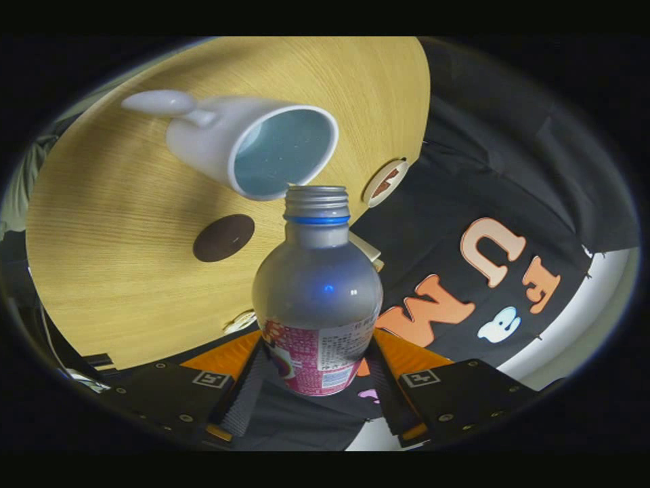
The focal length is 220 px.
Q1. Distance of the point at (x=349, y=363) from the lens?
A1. 11.0 centimeters

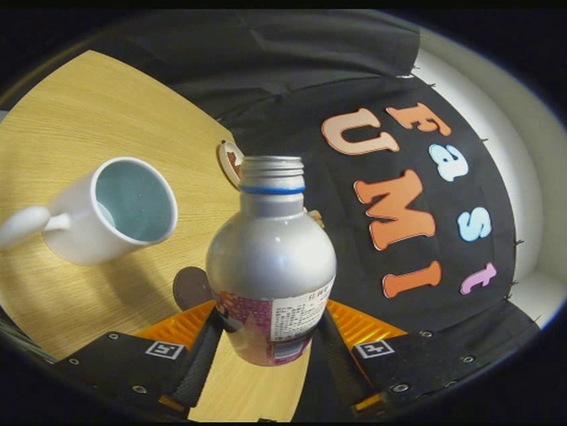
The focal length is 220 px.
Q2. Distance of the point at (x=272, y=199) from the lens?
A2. 9.4 centimeters

